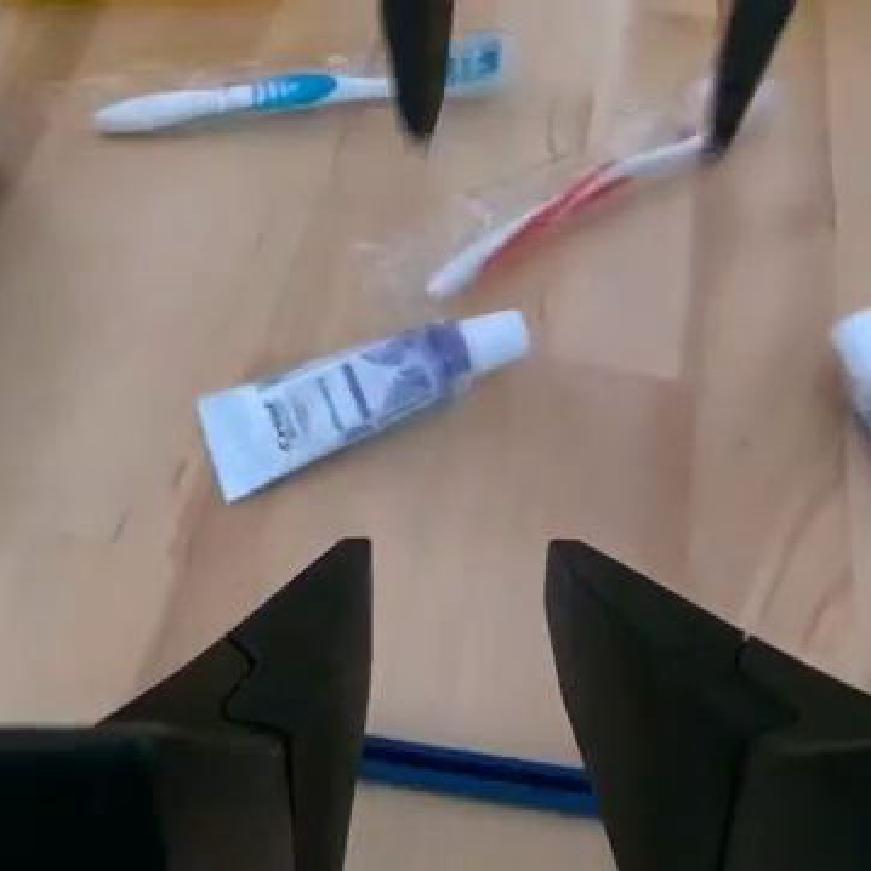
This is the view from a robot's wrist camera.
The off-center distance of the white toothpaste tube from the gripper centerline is 1.8 cm to the left.
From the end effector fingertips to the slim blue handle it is 10.0 cm.
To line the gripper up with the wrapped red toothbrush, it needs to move 4.9 cm to the right.
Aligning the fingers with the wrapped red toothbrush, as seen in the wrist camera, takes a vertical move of 4.0 cm up.
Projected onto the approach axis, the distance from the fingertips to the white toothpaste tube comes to 12.1 cm.
